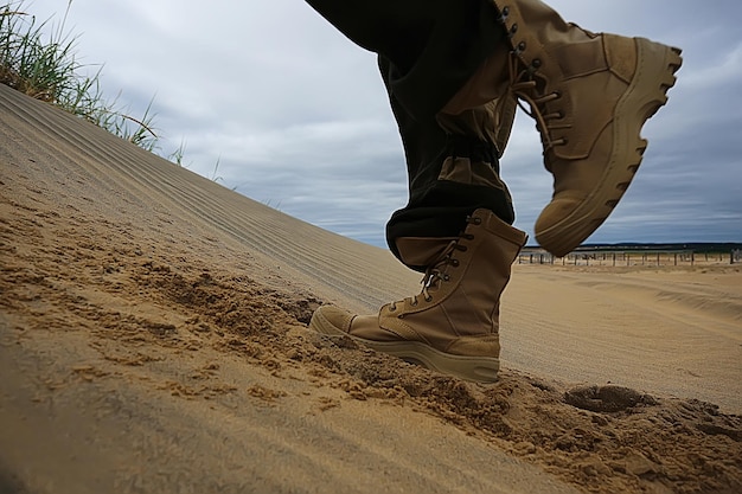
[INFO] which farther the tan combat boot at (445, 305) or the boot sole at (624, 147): tan combat boot
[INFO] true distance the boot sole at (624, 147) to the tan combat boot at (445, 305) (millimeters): 362
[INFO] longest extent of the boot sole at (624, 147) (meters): 0.294
